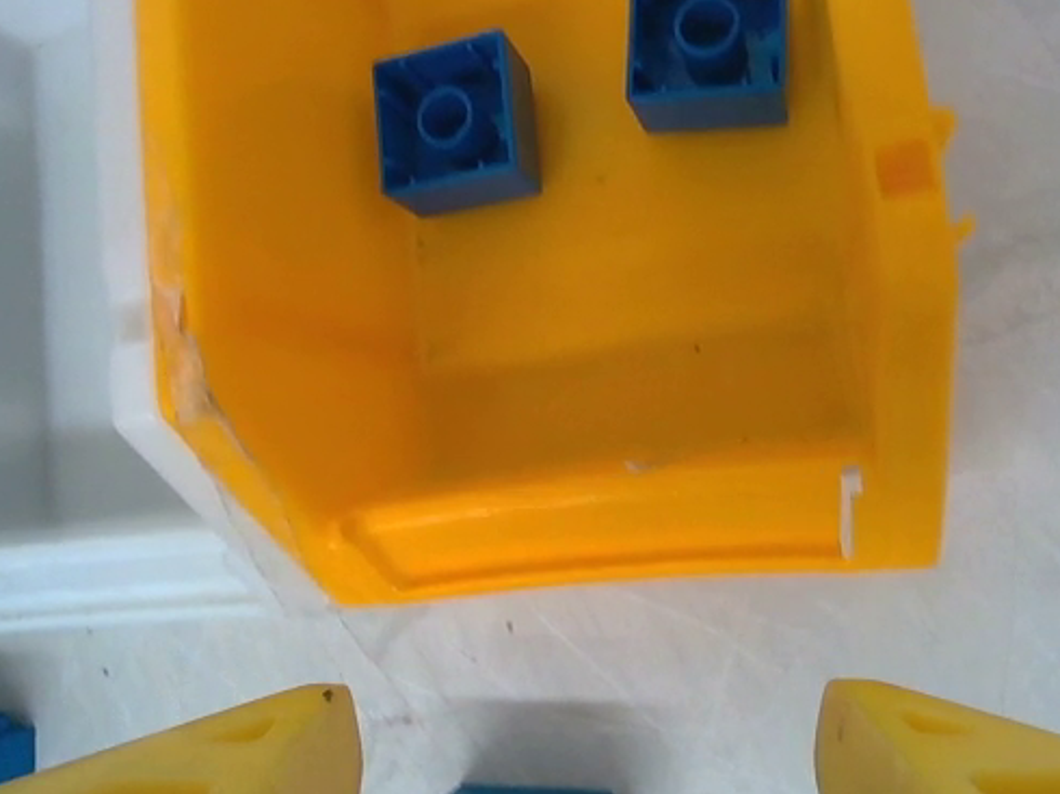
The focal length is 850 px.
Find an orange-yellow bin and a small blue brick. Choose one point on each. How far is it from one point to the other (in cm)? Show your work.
Orange-yellow bin: at (671, 362), depth ≈ 19.2 cm
Small blue brick: at (455, 102), depth ≈ 18.8 cm
Difference in the image plane ≈ 7.5 cm
Depth difference = 19.2 - 18.8 = 0.4 cm
Total distance = sqrt(difference in the image plane^2 + depth difference^2) = sqrt(7.5^2 + 0.4^2) = 7.5 cm
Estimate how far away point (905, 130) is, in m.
0.111
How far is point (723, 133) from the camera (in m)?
0.191
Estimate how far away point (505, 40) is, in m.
0.181
